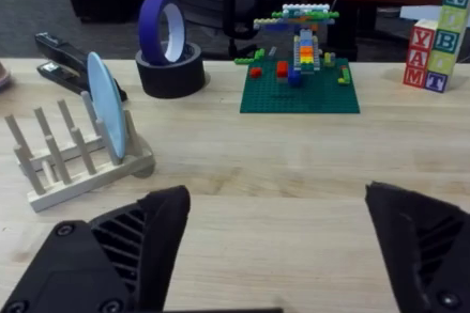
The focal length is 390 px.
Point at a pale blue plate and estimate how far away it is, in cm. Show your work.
Pixel: (103, 85)
Endpoints: (94, 52), (120, 157)
Apparent size = √((120 − 94)² + (157 − 52)²) = 108 px
True size ≈ 10.8 cm
Depth = focal length × true size / apparent size = 390 × 10.8 / 108 = 39.0 cm
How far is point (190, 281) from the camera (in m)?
0.329
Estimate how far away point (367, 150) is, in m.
0.461
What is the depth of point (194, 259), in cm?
34.6
